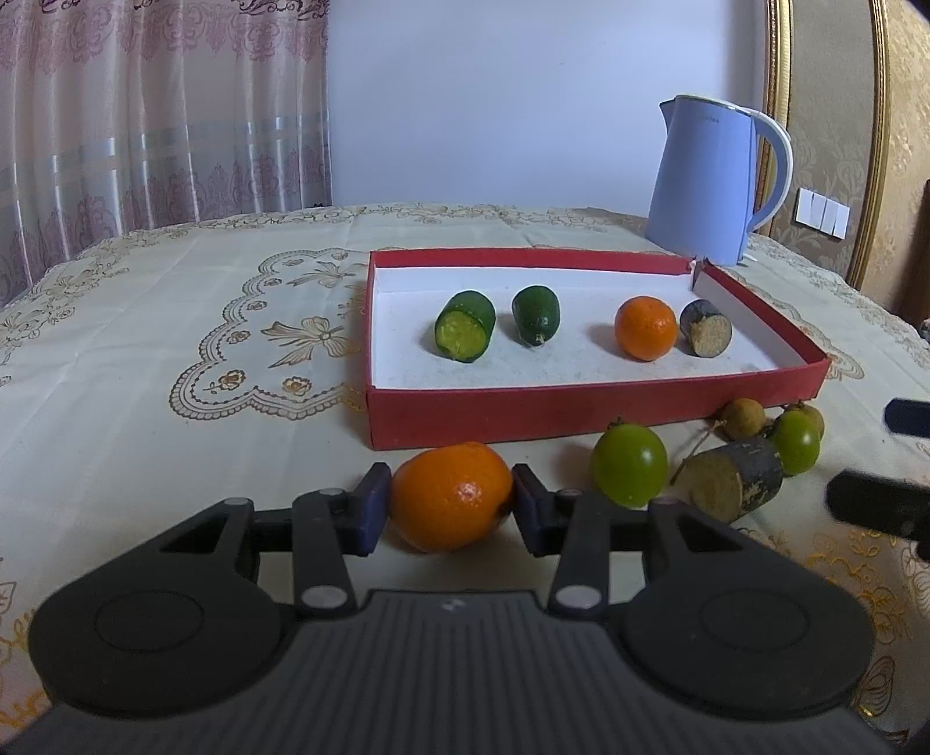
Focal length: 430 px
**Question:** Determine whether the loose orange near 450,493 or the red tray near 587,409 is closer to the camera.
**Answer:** the loose orange

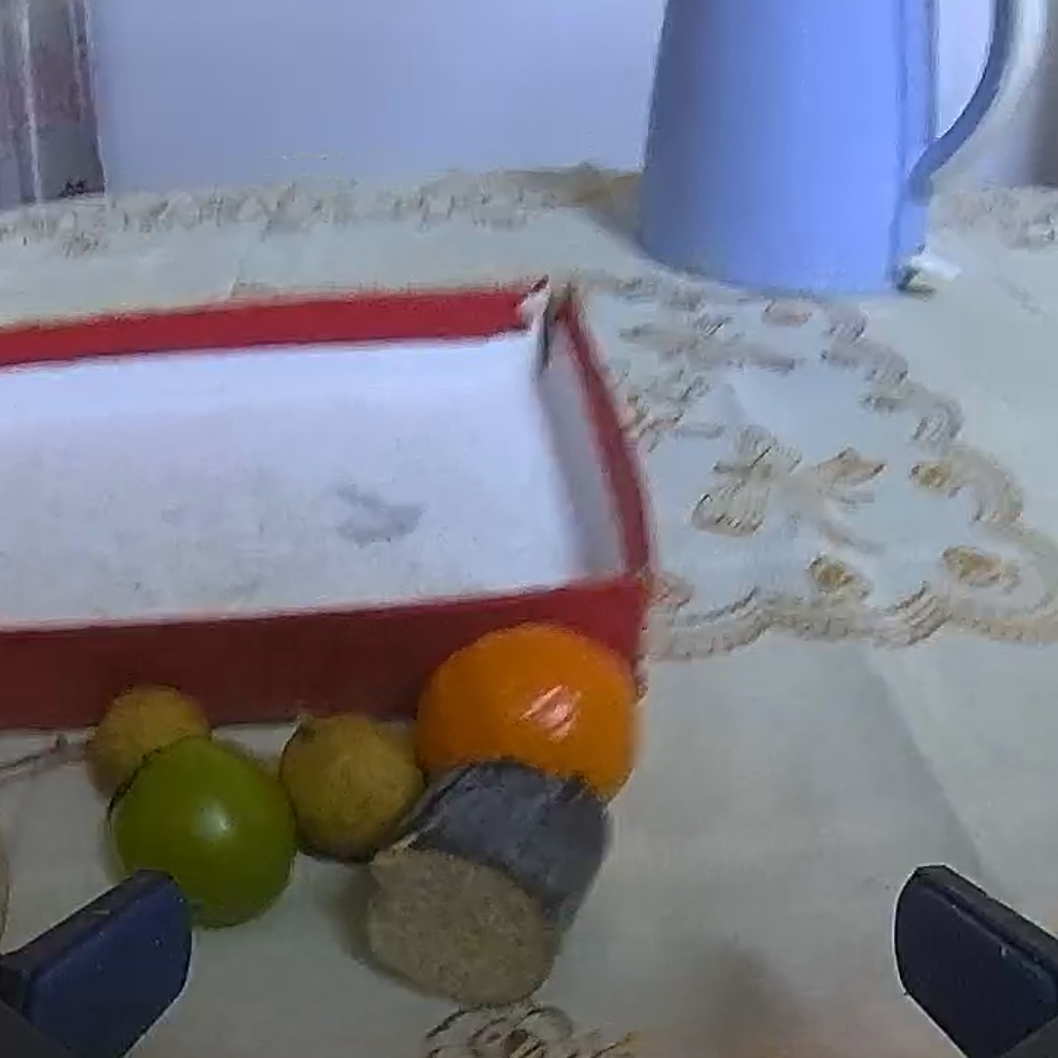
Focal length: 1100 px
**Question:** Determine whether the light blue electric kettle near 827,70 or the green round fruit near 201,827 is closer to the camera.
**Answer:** the green round fruit

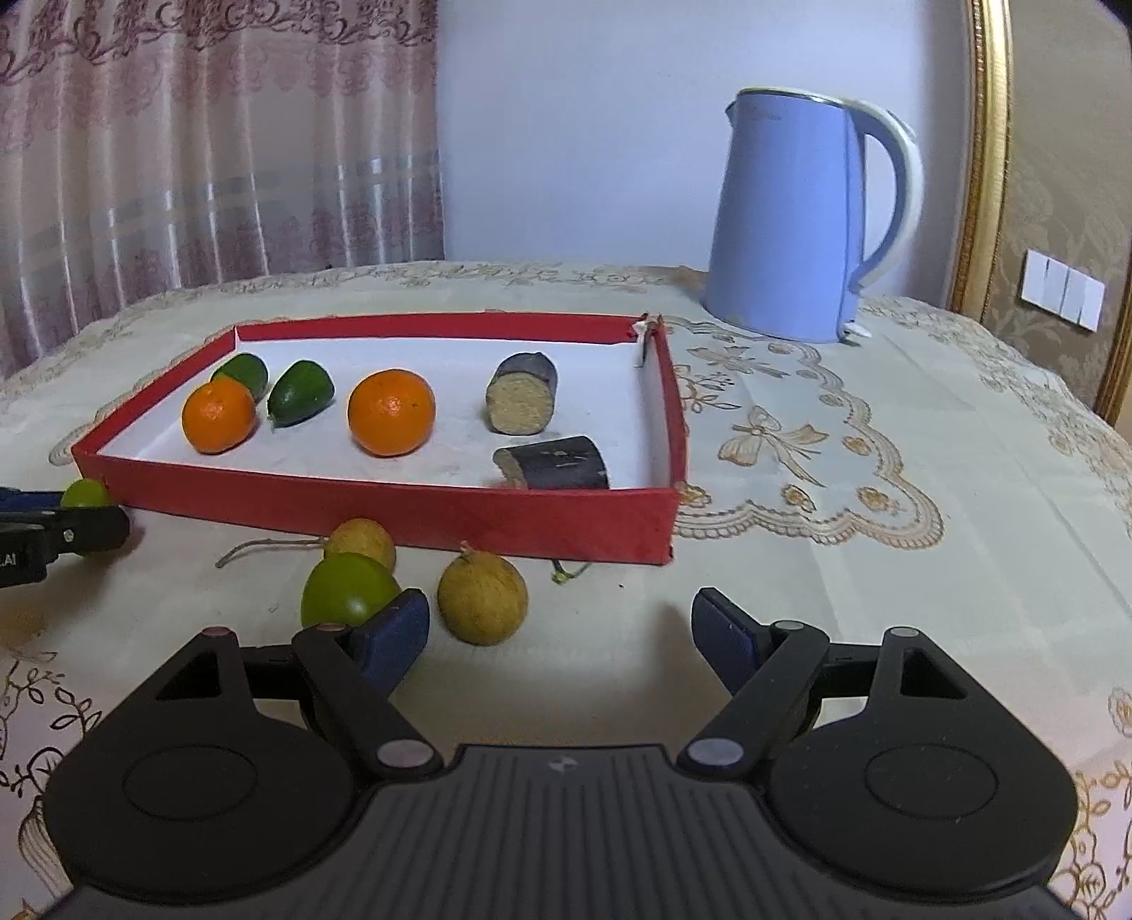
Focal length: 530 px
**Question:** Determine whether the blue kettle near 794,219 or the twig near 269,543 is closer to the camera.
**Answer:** the twig

